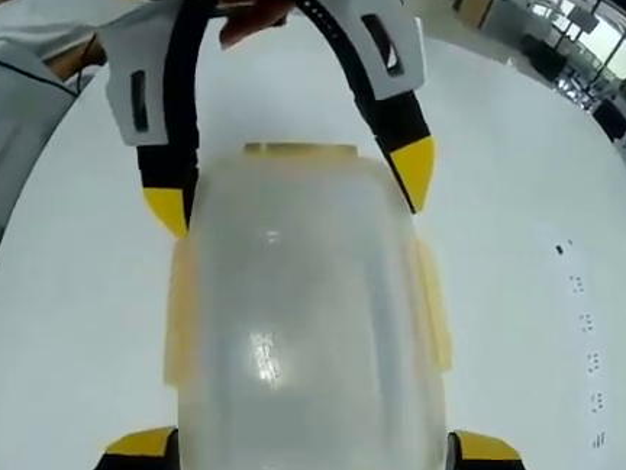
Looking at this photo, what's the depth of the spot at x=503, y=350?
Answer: 18.8 cm
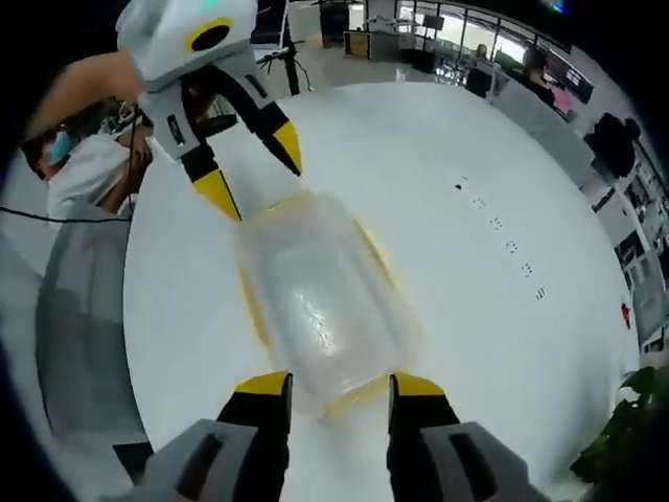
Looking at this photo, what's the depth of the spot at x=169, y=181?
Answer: 34.6 cm
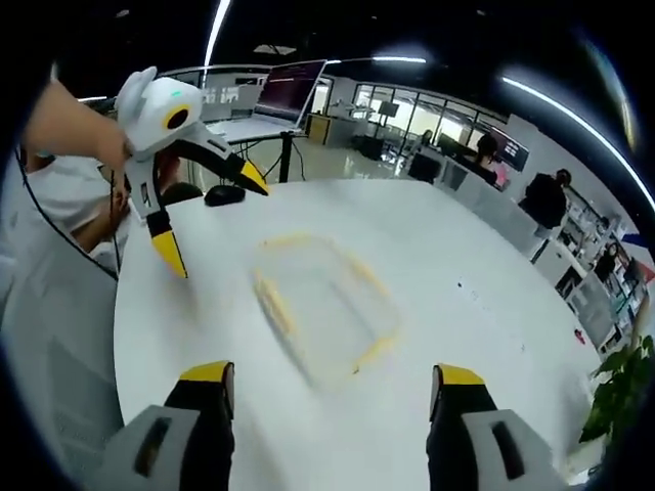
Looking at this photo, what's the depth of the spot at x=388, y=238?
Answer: 45.7 cm
